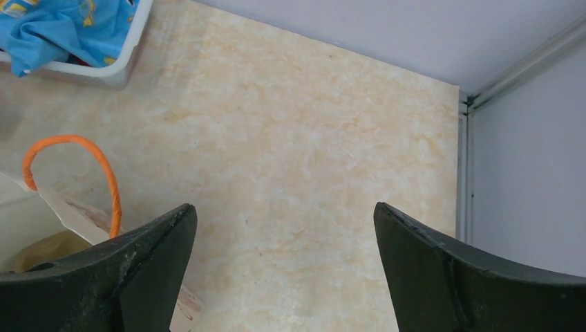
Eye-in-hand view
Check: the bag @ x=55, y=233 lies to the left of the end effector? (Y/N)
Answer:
Y
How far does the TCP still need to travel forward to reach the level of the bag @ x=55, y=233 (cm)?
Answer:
To be level with the bag @ x=55, y=233, the gripper must still advance 10.7 centimeters.
